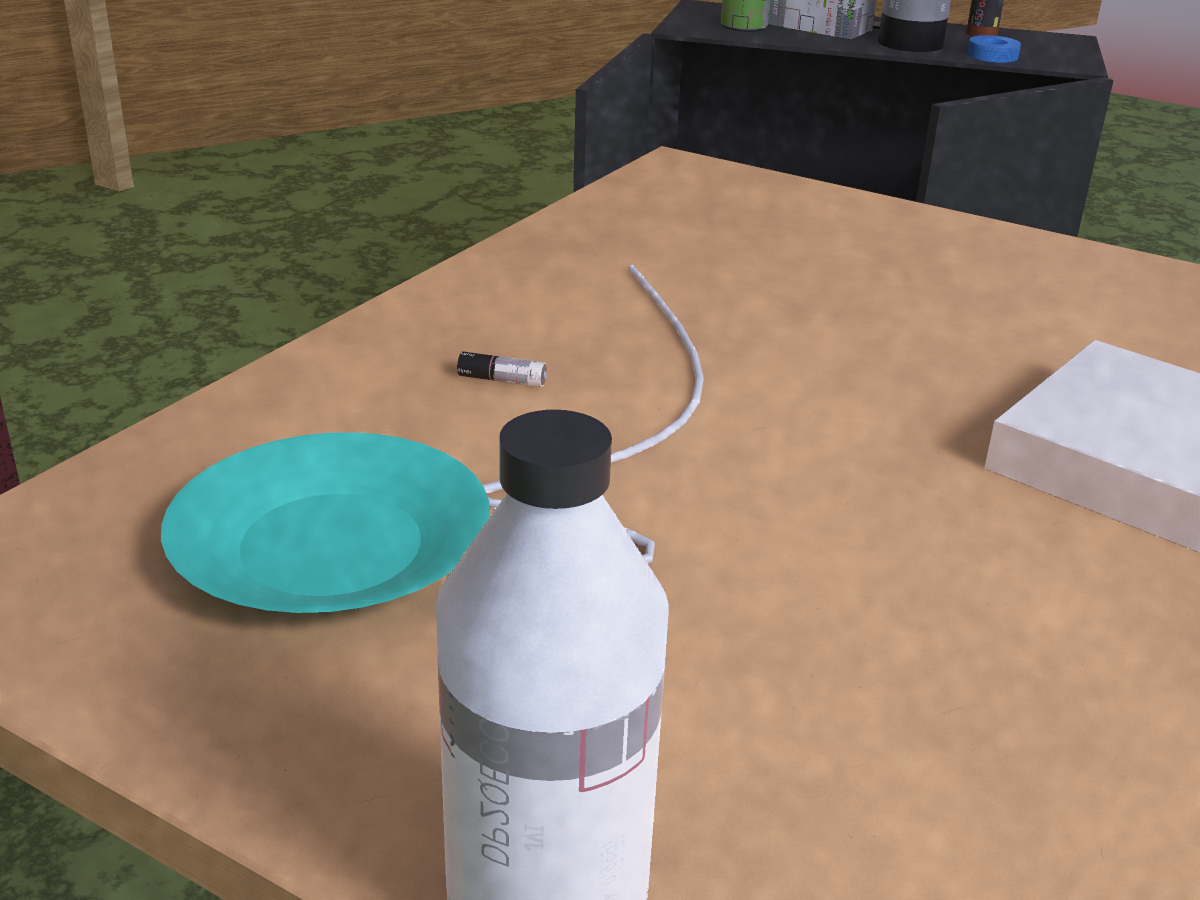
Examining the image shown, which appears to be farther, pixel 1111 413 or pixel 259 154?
pixel 259 154

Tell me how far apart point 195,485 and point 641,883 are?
314 millimetres

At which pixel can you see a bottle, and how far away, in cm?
(550, 681), 35.4 cm

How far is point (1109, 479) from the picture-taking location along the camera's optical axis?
65.7cm

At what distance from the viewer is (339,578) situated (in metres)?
0.595

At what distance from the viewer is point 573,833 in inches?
15.14

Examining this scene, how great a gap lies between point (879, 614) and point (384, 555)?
0.226 meters

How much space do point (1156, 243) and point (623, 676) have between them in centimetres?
358.9

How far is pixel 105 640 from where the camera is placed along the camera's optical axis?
559mm

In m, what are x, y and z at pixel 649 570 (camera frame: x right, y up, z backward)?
(0.014, -0.035, -0.381)

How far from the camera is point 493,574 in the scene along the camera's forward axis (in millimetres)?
359

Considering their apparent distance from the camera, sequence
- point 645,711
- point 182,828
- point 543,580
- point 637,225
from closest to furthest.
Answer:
point 543,580, point 645,711, point 182,828, point 637,225

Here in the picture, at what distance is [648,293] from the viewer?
877 millimetres

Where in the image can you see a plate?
(324, 522)

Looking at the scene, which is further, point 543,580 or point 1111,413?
point 1111,413

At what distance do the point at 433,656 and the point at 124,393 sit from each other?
7.568 ft

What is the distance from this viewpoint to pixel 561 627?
1.160 feet

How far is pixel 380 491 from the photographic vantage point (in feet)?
2.143

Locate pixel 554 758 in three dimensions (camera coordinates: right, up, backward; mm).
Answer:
(-13, -85, -368)
